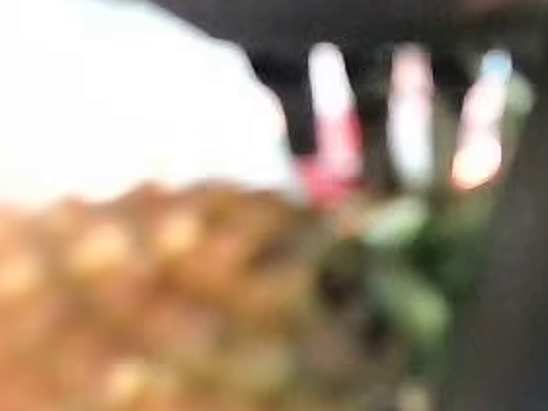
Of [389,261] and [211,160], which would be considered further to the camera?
[211,160]

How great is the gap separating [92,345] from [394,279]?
56mm

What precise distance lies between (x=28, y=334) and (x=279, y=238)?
1.89 inches

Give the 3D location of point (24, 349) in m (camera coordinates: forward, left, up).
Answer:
(0.121, 0.044, -0.027)

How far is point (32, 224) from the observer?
0.412 ft

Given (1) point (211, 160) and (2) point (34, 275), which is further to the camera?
(1) point (211, 160)

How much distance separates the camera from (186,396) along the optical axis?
11.4 cm

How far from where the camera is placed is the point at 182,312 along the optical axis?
114 millimetres

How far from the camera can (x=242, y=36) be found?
7.1 cm

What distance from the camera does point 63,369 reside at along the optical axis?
0.388 ft

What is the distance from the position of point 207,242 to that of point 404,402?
47 mm

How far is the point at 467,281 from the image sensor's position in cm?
7.9

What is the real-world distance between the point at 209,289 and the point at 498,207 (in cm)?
6.4

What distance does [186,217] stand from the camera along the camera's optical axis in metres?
0.118

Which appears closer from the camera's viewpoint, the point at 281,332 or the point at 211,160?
the point at 281,332

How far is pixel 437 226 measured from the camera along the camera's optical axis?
111mm

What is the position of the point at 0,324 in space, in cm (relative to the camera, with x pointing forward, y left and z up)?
(12.2, 4.8, -2.2)
